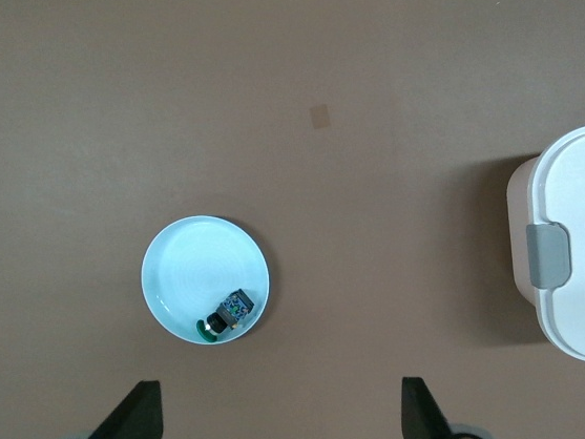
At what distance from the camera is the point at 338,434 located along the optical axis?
1.930 feet

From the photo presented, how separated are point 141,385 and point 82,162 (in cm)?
54.7

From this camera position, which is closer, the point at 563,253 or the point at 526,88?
the point at 563,253

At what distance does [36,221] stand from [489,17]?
0.700 metres

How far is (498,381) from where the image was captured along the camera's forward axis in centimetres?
55.1

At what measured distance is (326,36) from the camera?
547 mm

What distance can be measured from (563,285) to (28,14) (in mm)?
763

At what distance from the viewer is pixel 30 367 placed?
25.49 inches

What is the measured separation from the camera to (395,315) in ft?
1.848

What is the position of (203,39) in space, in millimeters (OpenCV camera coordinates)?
(-122, -247, 570)

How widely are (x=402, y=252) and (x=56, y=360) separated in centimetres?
55.7

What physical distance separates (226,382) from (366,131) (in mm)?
417

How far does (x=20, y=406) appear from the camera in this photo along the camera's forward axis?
2.152 feet

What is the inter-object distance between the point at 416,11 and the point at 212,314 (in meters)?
0.490

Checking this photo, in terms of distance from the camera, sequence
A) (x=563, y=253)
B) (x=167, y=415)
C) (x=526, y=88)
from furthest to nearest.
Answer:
(x=167, y=415), (x=526, y=88), (x=563, y=253)

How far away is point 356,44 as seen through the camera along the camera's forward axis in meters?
0.543

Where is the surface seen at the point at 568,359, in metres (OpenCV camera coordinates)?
(0.382, 0.194, 0.536)

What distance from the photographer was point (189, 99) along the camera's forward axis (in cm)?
57.9

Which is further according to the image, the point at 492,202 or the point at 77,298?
the point at 77,298

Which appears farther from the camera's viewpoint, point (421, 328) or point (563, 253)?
point (421, 328)

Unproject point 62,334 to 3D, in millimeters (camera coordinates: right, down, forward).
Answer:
(-355, 178, 635)

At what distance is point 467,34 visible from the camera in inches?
20.58

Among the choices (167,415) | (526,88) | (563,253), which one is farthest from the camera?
(167,415)
